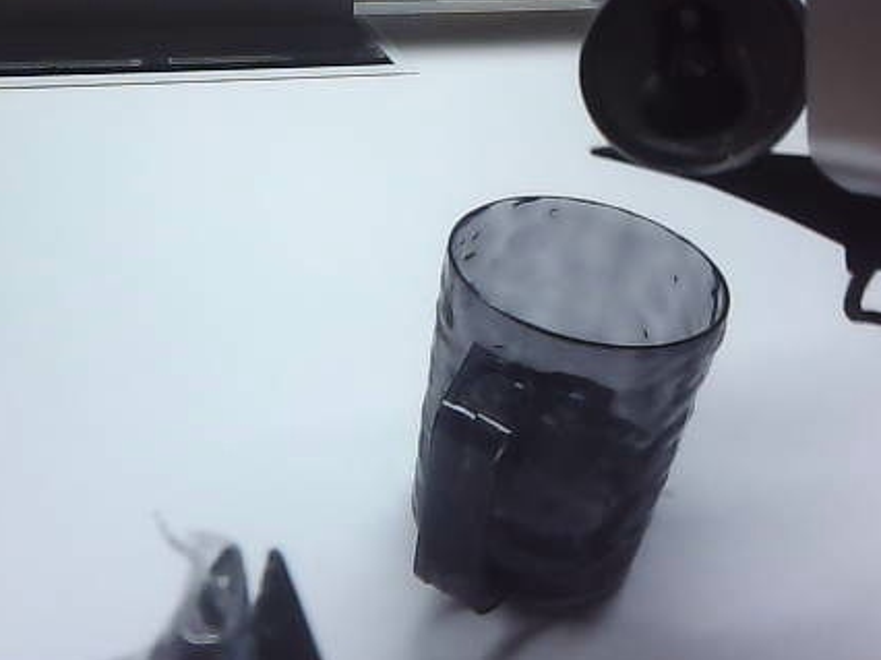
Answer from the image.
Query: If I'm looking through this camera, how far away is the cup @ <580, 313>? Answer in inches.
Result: Close to 12 inches.
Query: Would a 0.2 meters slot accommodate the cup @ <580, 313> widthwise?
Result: yes
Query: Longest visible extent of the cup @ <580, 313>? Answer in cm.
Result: I'd put the cup @ <580, 313> at 12 centimeters.
